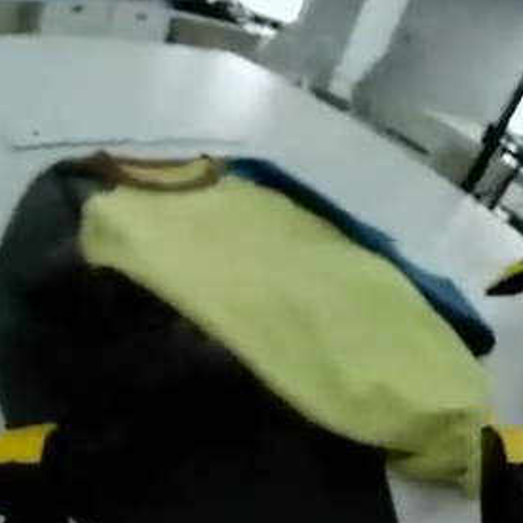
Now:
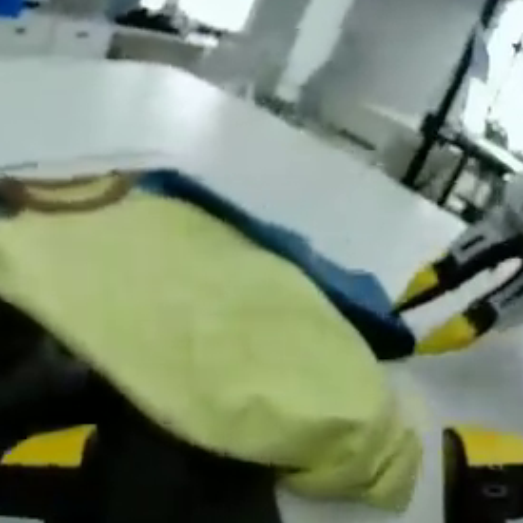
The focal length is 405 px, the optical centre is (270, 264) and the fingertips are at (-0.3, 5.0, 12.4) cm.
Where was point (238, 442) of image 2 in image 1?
[358, 425]
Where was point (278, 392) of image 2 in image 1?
[395, 379]
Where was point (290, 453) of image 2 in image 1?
[403, 438]
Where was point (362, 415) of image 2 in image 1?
[469, 405]
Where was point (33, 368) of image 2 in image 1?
[163, 345]
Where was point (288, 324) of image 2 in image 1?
[392, 317]
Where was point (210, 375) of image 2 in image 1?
[328, 360]
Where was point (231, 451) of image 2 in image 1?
[351, 433]
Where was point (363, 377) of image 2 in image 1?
[465, 371]
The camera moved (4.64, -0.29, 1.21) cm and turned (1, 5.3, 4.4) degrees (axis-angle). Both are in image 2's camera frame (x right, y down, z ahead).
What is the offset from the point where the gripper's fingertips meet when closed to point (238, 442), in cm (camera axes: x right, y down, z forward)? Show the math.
In image 1: (358, 425)
Lens distortion: too large to triangulate
Estimated depth ≈ 17.3 cm
Right of the camera ≈ -1.5 cm
Down from the camera ≈ 8.2 cm
From the fingertips = (right, down, depth) − fingertips = (-1.5, 8.2, 17.3) − (-0.3, 5.0, 12.4) = (-1.2, 3.2, 4.9) cm
Is that point where the fingertips would close? no
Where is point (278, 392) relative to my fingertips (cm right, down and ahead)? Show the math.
In image 1: (395, 379)
Lens distortion: too large to triangulate
Estimated depth ≈ 18.8 cm
Right of the camera ≈ 0.4 cm
Down from the camera ≈ 6.2 cm
From the fingertips = (right, down, depth) − fingertips = (0.4, 6.2, 18.8) − (-0.3, 5.0, 12.4) = (0.7, 1.2, 6.4) cm
Is that point where the fingertips would close? no
